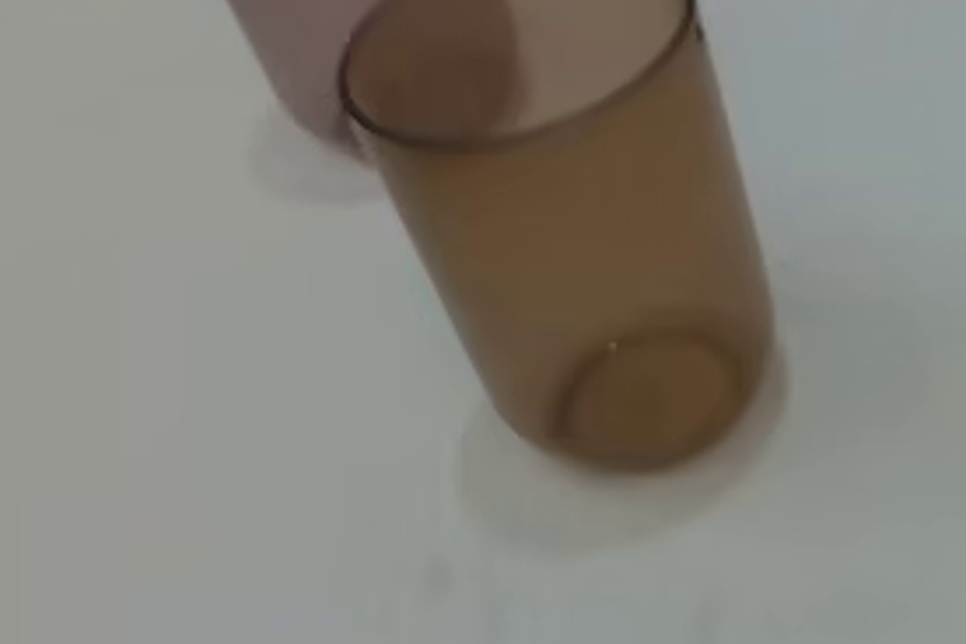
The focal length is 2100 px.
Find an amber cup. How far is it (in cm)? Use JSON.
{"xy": [530, 85], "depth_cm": 41.7}
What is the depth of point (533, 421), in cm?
42.9
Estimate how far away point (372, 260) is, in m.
0.50
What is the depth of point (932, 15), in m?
0.52
